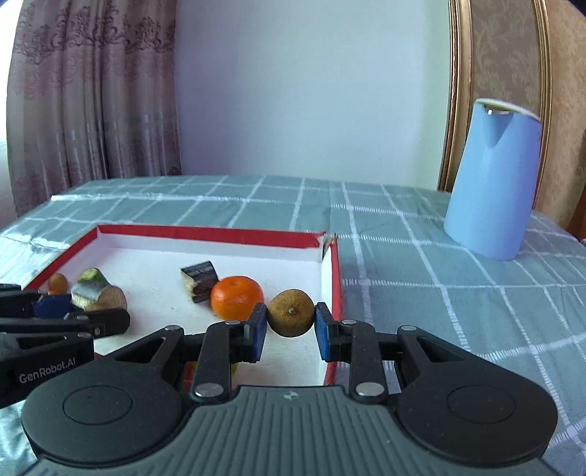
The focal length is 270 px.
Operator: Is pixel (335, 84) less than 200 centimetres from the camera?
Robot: yes
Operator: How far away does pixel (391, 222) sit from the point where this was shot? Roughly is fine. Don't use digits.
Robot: forty-three centimetres
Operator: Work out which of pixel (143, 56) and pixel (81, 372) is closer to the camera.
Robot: pixel (81, 372)
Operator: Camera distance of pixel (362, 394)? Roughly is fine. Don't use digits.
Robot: five centimetres
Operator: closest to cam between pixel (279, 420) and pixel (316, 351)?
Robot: pixel (279, 420)
